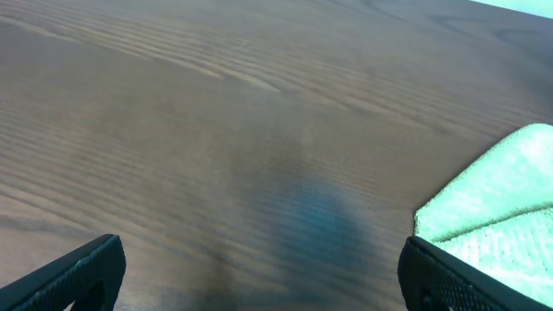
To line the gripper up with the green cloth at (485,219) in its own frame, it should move 18.8 centimeters to the right and 9.1 centimeters down.
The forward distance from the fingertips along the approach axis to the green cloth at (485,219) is 12.3 centimeters.
